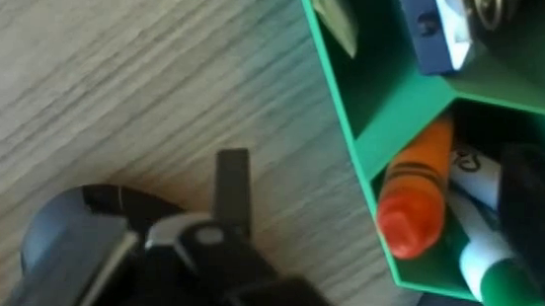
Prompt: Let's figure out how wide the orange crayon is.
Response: 1.3 cm

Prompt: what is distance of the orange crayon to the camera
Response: 15.8 cm

